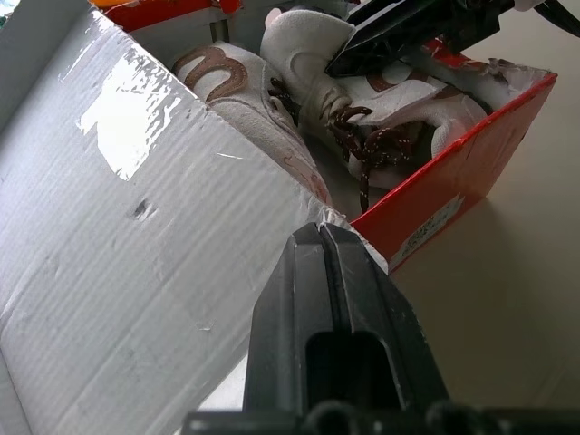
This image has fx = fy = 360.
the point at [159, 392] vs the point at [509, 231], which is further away point at [509, 231]
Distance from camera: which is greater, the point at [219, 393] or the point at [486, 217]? point at [486, 217]
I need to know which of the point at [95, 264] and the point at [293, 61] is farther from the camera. point at [293, 61]
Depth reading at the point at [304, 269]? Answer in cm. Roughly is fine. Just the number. 7
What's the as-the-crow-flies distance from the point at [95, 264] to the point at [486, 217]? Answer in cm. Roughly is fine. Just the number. 19
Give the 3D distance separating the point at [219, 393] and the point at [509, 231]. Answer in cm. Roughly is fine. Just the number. 17
